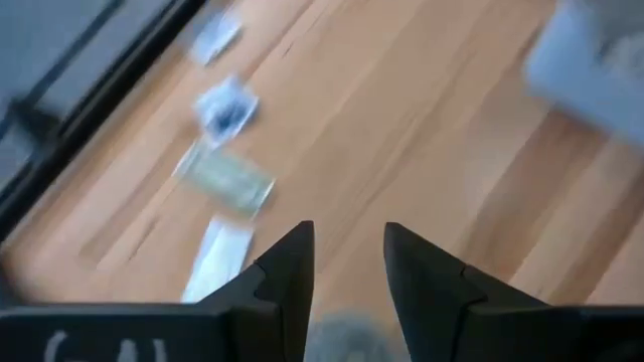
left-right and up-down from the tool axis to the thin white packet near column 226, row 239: Left 9.1 cm; down 7.9 cm
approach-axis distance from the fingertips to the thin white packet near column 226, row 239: 14.0 cm
